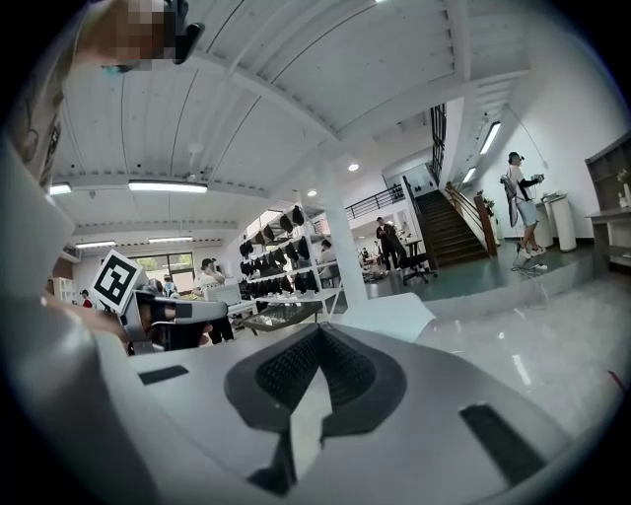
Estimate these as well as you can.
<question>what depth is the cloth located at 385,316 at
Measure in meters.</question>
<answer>0.78</answer>
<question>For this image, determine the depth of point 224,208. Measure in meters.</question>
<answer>3.34</answer>
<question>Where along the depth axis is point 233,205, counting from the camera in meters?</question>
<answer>3.35</answer>
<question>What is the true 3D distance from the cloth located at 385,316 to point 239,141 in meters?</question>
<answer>2.60</answer>
